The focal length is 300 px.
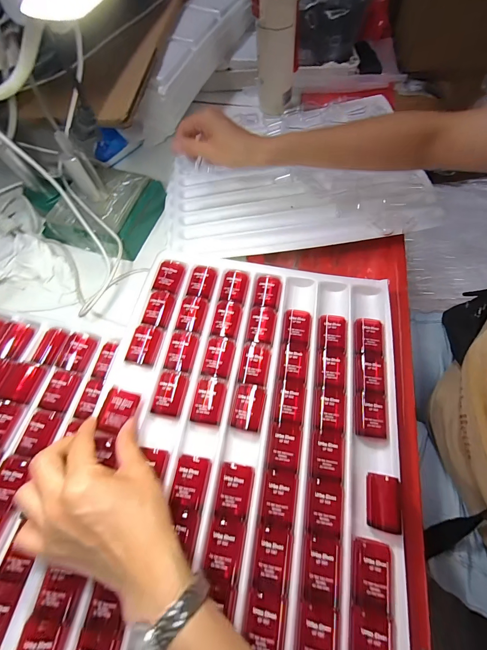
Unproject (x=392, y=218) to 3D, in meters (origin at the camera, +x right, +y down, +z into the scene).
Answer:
(0.210, -0.153, 0.389)

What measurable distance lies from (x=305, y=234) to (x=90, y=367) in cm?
31.7

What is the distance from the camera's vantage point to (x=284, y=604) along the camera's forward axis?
28.3 centimetres

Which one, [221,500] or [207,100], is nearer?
[221,500]

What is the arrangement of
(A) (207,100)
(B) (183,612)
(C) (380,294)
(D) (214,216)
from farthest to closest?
(A) (207,100) → (D) (214,216) → (C) (380,294) → (B) (183,612)

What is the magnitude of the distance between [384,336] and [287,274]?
0.14m

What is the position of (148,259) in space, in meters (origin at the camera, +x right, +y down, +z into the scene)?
(-0.138, -0.103, 0.445)

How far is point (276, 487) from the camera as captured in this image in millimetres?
305

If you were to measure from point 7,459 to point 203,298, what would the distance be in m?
0.25

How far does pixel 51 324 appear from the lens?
0.41 metres

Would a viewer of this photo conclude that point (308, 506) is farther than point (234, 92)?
No

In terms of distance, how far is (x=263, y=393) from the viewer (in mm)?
333

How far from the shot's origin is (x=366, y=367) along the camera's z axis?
330 mm

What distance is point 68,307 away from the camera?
42.6cm

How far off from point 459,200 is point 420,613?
2.362 feet

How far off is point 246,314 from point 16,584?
0.31 meters

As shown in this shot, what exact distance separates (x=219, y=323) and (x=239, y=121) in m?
0.39

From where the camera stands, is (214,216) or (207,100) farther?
(207,100)

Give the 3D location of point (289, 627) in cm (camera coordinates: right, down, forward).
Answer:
(3.8, 22.2, 27.8)

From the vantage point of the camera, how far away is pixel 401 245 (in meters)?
0.39

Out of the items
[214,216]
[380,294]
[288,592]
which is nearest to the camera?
[288,592]

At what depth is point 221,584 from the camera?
0.29 metres

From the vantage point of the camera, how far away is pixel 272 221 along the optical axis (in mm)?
417
